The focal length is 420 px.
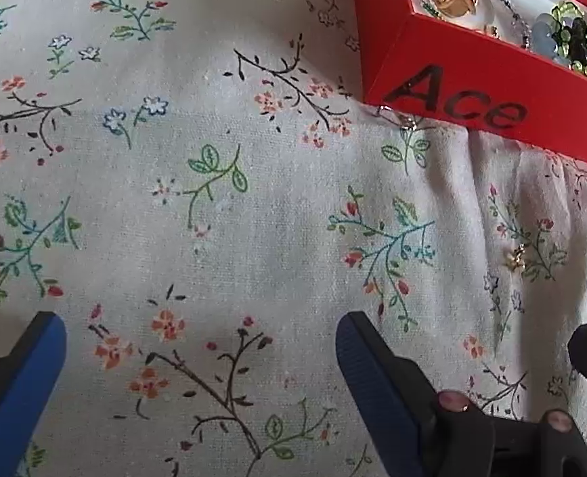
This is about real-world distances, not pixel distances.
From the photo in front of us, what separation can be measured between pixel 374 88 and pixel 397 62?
19 millimetres

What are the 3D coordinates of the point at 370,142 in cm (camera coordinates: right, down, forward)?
(3.3, -3.8, 16.6)

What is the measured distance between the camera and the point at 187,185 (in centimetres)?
14.0

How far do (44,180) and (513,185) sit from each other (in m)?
0.201

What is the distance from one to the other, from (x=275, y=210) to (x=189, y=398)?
70 mm

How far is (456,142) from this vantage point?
0.591ft

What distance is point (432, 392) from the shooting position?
0.086m

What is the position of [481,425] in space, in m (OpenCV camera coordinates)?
(0.041, 0.038, 0.074)

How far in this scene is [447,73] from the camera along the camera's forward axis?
0.150 metres

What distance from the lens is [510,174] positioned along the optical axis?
0.182m

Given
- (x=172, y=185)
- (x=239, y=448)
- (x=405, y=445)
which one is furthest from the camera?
(x=172, y=185)

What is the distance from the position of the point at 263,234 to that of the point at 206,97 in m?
0.055

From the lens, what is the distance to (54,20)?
5.72 inches

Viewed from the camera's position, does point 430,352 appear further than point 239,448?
Yes

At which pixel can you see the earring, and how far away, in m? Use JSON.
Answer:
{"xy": [518, 256], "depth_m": 0.172}

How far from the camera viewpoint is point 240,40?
160mm

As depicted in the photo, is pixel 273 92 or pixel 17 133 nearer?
pixel 17 133

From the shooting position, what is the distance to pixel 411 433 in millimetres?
76
